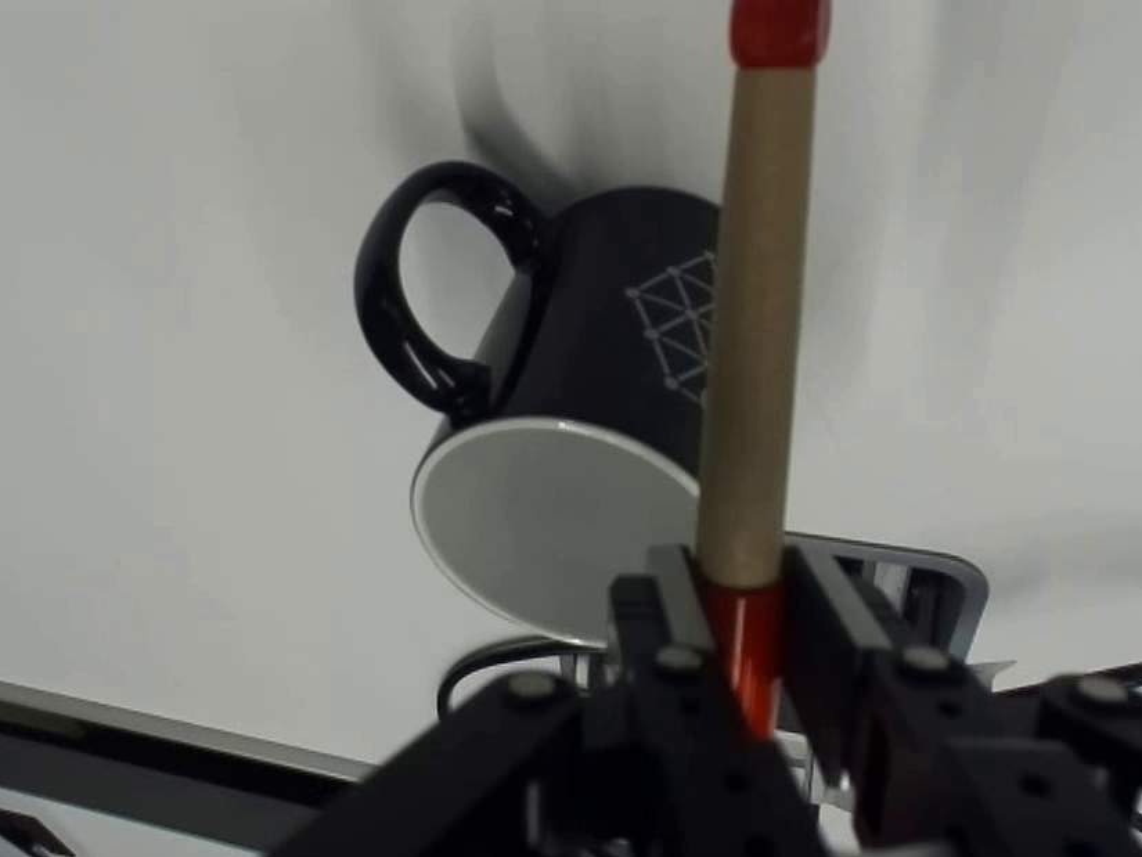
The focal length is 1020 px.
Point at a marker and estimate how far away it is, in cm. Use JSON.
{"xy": [760, 306], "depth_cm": 14.9}
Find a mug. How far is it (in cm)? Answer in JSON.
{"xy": [595, 331], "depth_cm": 24.2}
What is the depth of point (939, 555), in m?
0.351
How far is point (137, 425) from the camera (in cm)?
42.1
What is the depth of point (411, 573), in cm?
44.6
